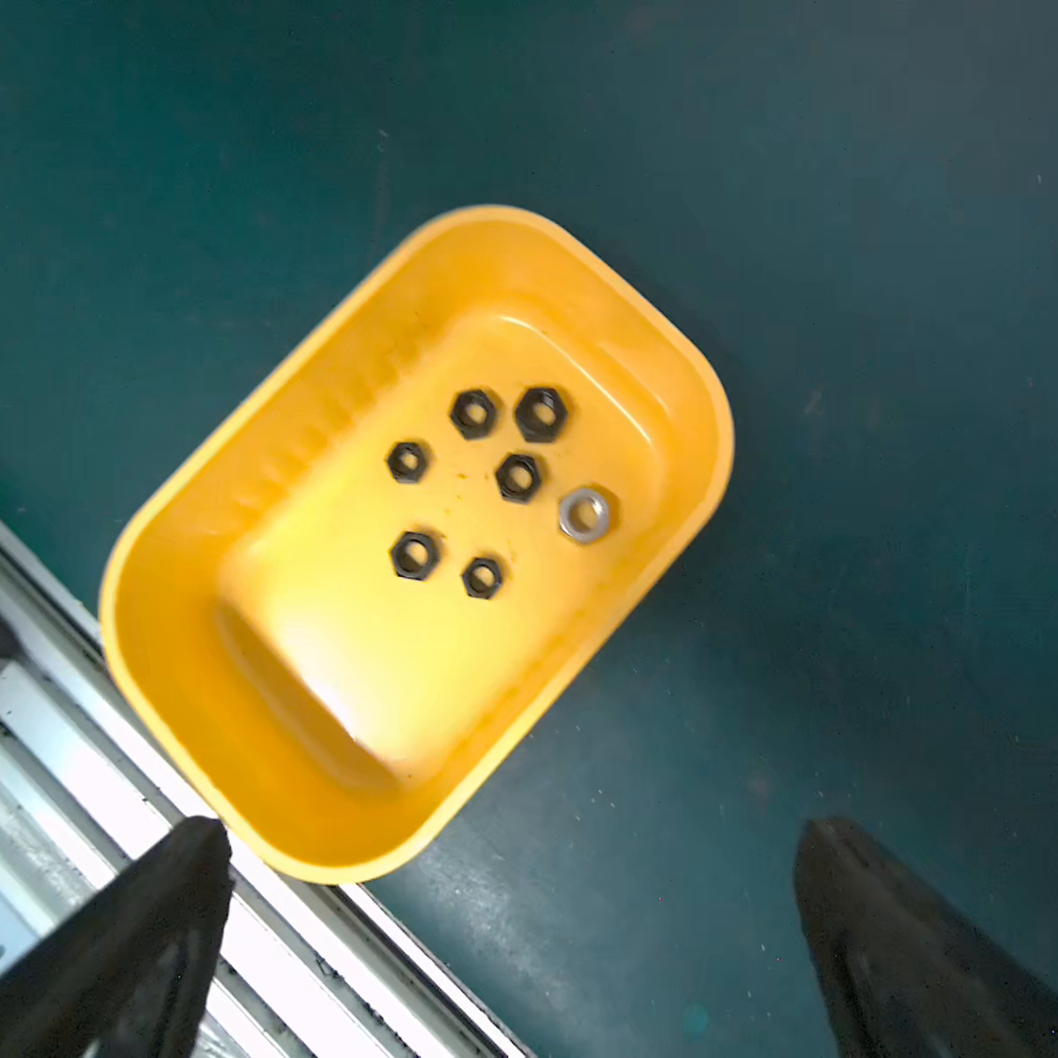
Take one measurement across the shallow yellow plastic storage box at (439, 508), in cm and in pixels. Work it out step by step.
Real span ≈ 25.4 cm
Edges: (189, 778), (639, 295)
Apparent span = √((639 - 189)² + (778 - 295)²) = 660 px
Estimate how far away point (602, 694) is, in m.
0.287
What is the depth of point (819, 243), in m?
0.328
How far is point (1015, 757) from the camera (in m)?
0.275
